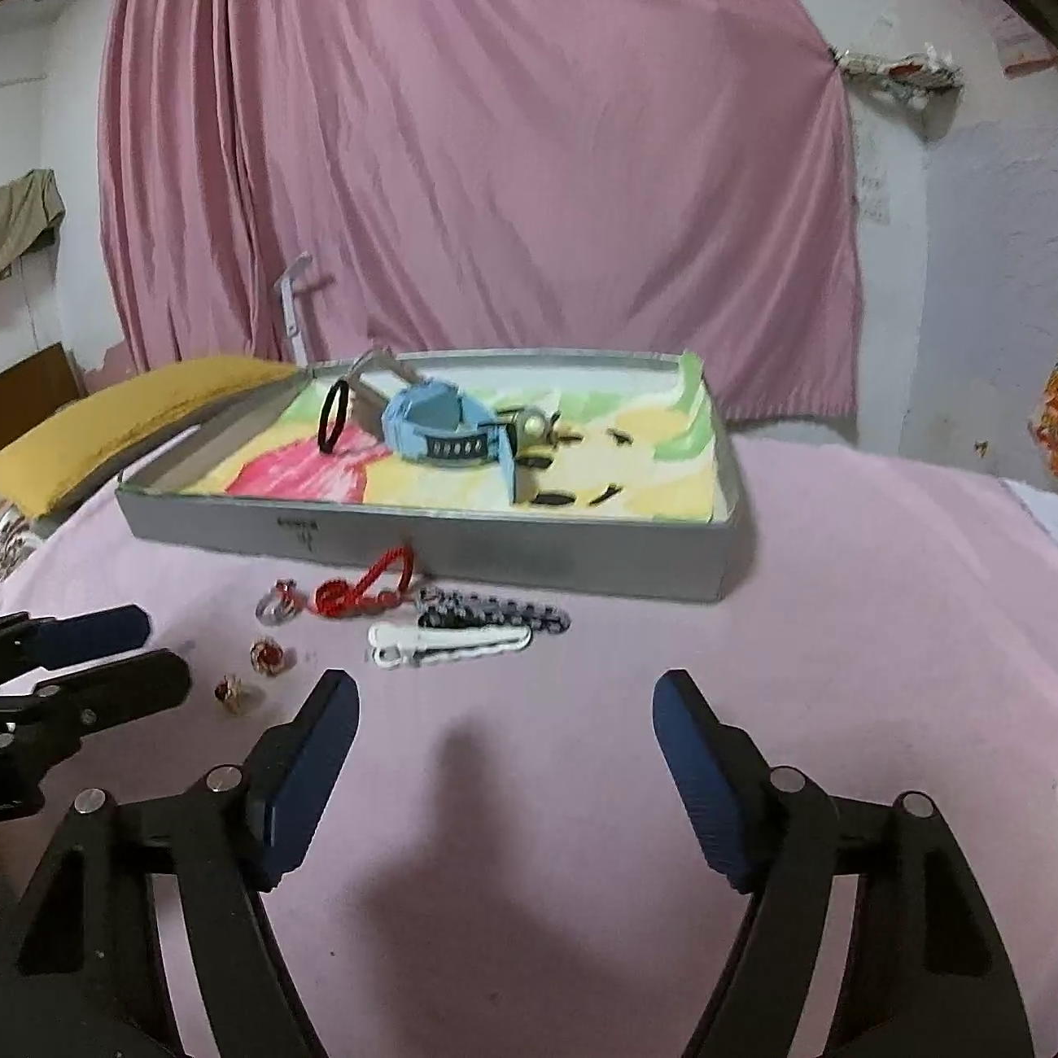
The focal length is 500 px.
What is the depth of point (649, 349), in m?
1.131
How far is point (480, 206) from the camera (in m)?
1.039
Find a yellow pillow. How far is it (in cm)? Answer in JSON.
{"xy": [115, 424], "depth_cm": 57.6}
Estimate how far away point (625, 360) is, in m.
0.369
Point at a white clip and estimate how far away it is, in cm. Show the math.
Pixel: (449, 644)
Endpoints: (368, 645), (523, 650)
Apparent size = sqrt((523 - 368)^2 + (650 - 645)^2) = 155 px
Real size: about 5.6 cm
Distance from the camera = focal length * real size / apparent size = 500 * 5.6 / 155 = 18.1 cm
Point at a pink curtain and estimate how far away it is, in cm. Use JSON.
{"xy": [482, 188], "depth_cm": 100.7}
